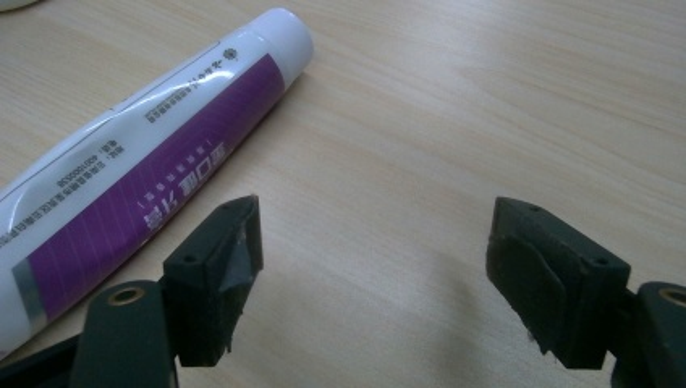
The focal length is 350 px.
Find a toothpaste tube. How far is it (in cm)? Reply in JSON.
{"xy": [152, 162], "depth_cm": 11.2}
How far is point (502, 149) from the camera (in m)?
0.145
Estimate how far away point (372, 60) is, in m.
0.169
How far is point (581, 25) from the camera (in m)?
0.185
